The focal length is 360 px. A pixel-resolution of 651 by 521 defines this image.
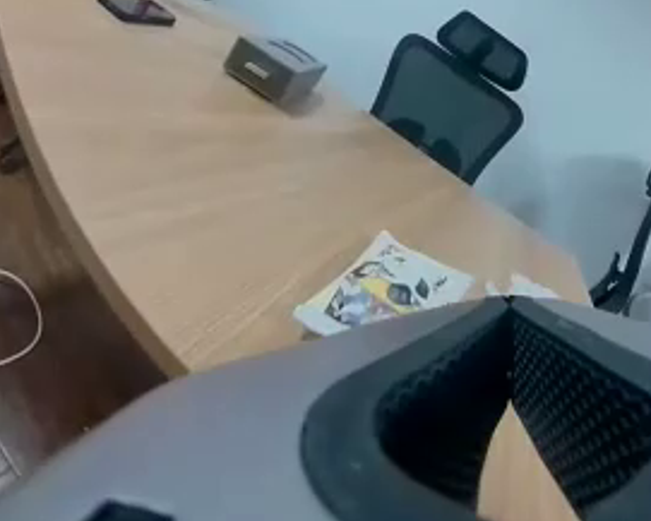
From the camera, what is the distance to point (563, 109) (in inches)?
49.46

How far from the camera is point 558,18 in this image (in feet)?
3.636

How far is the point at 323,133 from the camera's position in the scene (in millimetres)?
637

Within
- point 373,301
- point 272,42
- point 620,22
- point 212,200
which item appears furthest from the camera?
point 620,22

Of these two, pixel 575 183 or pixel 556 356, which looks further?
pixel 575 183

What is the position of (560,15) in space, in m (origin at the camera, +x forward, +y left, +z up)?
(1.098, -0.964, 1.051)

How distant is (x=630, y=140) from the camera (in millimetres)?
1154

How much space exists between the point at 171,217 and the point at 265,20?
1936 mm

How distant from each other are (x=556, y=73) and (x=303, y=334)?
1.590 meters

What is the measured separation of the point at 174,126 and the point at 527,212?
1.533 metres

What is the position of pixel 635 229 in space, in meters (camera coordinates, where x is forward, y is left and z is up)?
(1.287, -1.380, 0.041)

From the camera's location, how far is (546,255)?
0.699 meters

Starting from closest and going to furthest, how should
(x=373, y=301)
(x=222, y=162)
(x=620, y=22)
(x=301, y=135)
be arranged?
1. (x=373, y=301)
2. (x=222, y=162)
3. (x=301, y=135)
4. (x=620, y=22)

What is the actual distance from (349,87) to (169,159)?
1.545 metres

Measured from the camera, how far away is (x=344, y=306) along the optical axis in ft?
0.982

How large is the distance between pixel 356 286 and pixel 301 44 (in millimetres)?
1815

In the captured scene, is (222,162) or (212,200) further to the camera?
(222,162)

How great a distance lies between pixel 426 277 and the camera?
340 millimetres

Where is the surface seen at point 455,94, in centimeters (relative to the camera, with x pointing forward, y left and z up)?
(108.3, -40.5, 54.5)

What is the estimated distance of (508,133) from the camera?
1.110 m

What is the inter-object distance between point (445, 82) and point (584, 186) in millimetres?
869

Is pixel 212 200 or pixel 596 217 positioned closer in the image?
pixel 212 200

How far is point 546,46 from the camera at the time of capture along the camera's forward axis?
1187mm
